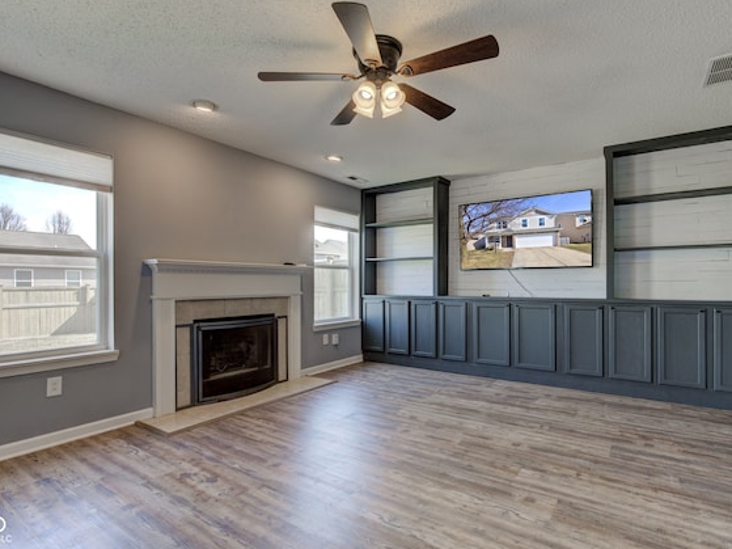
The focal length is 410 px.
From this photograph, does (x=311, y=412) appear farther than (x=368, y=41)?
Yes

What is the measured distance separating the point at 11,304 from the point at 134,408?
1.15 metres

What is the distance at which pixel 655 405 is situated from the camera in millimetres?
3780

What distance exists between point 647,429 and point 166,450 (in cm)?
354

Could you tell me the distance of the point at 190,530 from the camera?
192 centimetres

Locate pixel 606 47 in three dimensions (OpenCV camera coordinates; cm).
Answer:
(140, -132, 237)

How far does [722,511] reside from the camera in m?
2.03

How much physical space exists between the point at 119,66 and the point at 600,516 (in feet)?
12.3

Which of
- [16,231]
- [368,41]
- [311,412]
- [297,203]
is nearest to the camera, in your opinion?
[368,41]

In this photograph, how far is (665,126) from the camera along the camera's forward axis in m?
3.60

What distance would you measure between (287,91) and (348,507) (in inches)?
105

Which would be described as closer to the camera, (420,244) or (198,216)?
(198,216)

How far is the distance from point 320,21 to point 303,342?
3552 mm

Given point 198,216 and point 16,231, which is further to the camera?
point 198,216

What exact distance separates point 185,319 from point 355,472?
2.11 m

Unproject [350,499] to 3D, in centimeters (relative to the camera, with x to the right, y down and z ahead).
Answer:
(-8, 118, 217)

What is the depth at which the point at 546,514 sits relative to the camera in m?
2.02

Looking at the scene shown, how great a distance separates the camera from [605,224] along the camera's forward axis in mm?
4391

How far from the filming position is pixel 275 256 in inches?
183

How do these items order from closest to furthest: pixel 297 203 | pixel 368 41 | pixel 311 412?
pixel 368 41 → pixel 311 412 → pixel 297 203

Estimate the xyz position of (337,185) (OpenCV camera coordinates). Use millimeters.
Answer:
(-386, -1203, 5559)

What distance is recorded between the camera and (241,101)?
3120mm

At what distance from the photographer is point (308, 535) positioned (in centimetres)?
187
